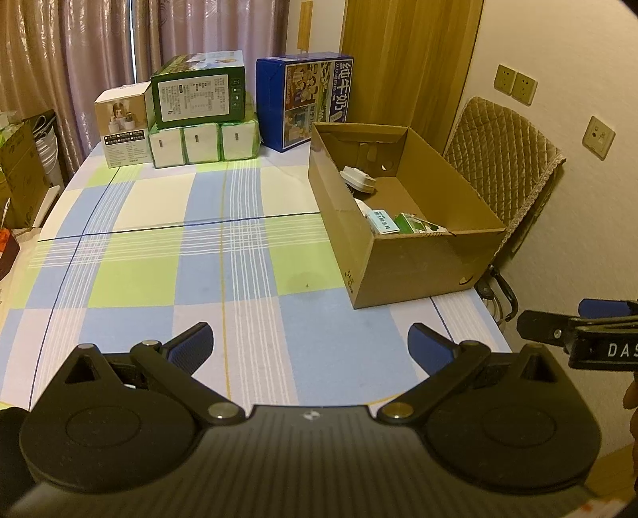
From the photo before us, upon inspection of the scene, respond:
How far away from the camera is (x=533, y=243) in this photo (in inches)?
29.30

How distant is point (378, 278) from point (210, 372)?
0.23 m

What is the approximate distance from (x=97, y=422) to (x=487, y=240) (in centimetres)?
42.4

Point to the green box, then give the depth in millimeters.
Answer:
[197, 98], 536 millimeters

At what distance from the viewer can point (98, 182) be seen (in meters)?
0.57

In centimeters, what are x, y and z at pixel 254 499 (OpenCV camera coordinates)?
(-0.9, 4.1, 3.6)

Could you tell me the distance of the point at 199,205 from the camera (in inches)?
21.11

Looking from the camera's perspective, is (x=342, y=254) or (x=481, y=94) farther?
(x=481, y=94)

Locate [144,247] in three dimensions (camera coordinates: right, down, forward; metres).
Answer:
(-0.282, -0.009, 0.447)

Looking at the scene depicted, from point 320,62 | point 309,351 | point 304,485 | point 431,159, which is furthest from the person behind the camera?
point 320,62

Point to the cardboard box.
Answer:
(419, 267)

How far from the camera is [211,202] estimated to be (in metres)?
0.55

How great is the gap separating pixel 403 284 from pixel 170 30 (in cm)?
159.7

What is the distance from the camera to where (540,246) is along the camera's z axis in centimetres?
71.8

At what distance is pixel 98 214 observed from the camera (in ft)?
1.62

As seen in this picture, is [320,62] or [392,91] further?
[392,91]

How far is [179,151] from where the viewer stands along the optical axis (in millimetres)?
606

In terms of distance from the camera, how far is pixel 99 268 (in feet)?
1.32

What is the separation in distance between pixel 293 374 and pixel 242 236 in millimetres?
253
